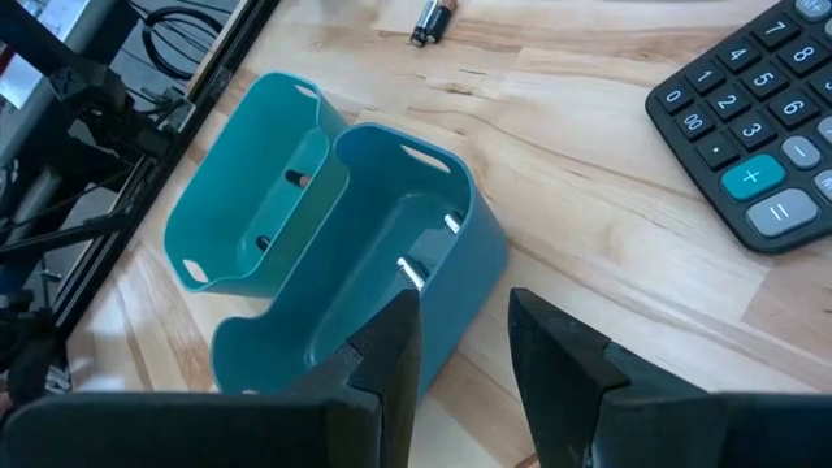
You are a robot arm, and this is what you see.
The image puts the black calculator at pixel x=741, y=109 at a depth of 8.3 inches.
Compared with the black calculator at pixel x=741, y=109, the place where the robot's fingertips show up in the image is lower.
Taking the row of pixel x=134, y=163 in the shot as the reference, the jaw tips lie below it.
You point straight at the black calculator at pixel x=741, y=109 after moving 6.0 inches to the right and 1.7 inches up.
